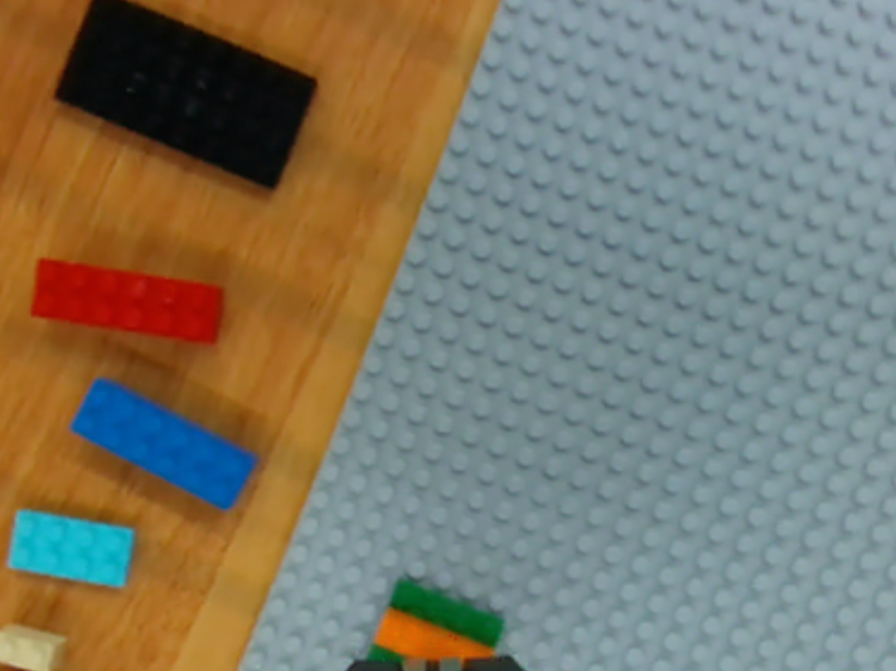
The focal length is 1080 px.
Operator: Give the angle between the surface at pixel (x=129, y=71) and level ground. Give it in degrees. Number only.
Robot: 2
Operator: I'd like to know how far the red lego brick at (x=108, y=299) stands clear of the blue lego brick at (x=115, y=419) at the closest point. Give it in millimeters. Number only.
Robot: 14
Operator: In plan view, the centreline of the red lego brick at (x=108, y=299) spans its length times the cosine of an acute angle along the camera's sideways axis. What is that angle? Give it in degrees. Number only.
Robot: 9
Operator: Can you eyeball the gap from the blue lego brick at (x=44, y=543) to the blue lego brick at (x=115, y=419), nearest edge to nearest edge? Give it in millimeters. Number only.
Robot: 19
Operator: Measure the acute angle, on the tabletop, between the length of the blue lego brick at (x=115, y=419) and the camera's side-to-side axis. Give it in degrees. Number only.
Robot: 27
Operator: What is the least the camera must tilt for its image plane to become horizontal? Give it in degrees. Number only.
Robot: 2
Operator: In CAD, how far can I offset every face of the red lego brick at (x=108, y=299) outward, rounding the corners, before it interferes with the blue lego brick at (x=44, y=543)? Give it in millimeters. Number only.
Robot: 53
